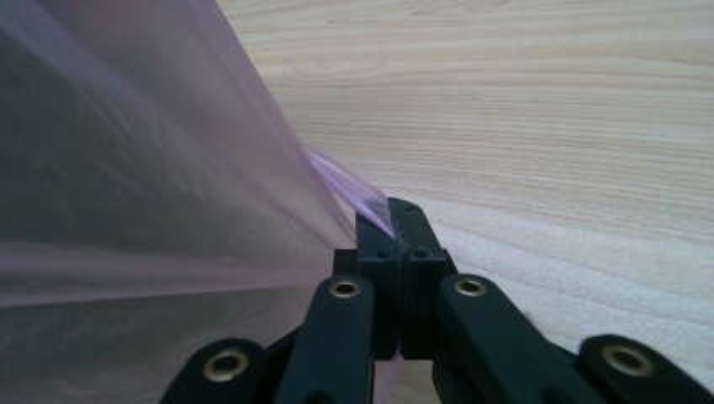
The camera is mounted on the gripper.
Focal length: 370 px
> What's the range from the camera to the point at (319, 128)?
21 centimetres
> the point at (315, 76) further than 10 centimetres from cam
(Y/N)
Y
> Is the point at (386, 159) nearer to the camera than the point at (369, 22), or the other way round?
The point at (386, 159)
> Can you measure the point at (386, 159) to the point at (613, 115)?
10 centimetres
> camera to the point at (352, 165) distance pls
18 centimetres
